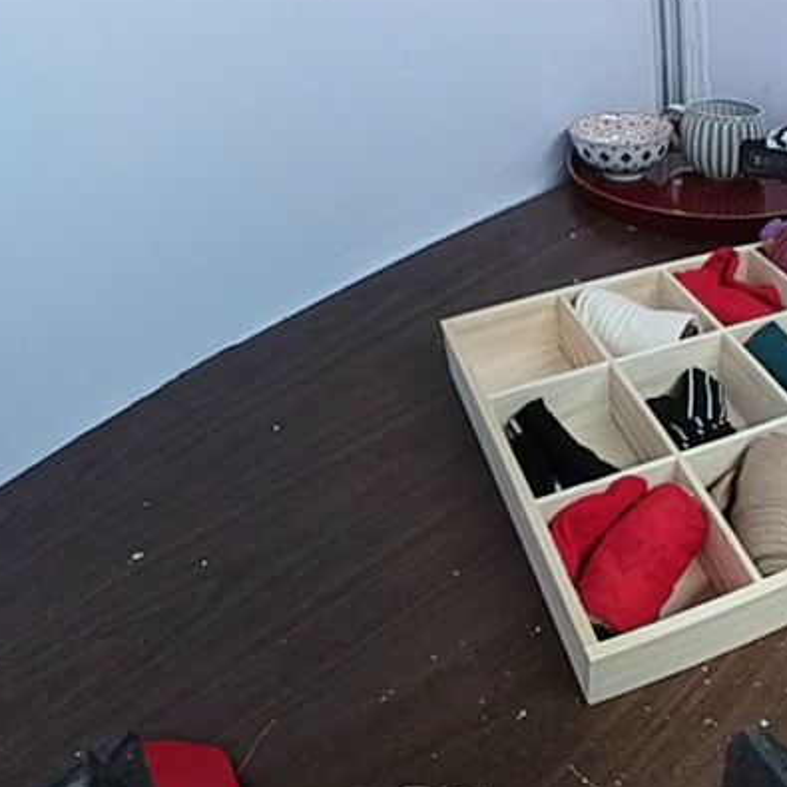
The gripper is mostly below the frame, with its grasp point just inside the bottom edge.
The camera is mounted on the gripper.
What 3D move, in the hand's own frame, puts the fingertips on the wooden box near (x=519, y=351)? 5.4 centimetres right; 5.7 centimetres down; 39.1 centimetres forward.
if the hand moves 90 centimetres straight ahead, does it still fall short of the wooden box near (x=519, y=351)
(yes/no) No.
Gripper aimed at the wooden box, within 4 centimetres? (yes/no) No.
